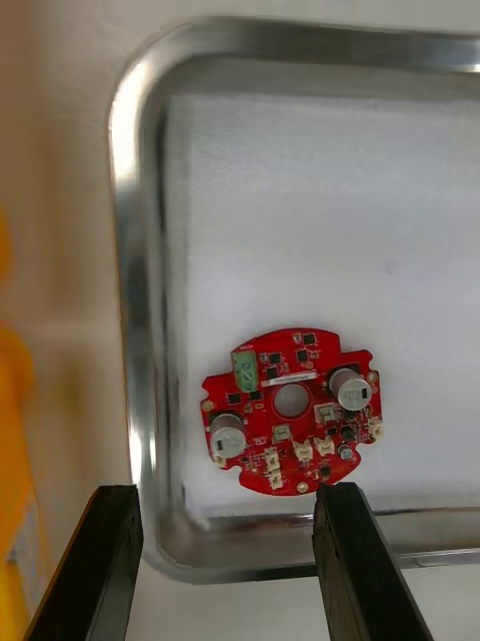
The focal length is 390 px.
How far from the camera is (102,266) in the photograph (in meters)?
0.176

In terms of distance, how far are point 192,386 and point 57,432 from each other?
2.95 inches

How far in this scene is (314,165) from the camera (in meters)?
0.168

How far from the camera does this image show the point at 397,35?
0.429ft

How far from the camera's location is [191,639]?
0.267m

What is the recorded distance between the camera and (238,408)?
19.4 centimetres

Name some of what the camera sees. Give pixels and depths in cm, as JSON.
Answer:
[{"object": "round red circuit board", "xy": [290, 406], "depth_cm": 19.8}, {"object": "metal tray", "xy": [135, 301], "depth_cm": 15.5}]

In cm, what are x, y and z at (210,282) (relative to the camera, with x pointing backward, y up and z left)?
(-18.0, 1.3, 0.9)

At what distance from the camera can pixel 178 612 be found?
10.10 inches

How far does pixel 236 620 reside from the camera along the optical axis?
26.5 centimetres

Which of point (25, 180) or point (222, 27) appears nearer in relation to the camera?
point (222, 27)

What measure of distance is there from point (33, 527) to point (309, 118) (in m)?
0.218

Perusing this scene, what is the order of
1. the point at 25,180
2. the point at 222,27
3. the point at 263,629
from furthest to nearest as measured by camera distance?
the point at 263,629 > the point at 25,180 > the point at 222,27

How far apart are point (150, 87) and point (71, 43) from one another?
4.6 cm

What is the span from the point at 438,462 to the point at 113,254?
21.7cm

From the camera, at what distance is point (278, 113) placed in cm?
15.9

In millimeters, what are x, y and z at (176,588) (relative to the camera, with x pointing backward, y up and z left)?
(-248, -177, 35)
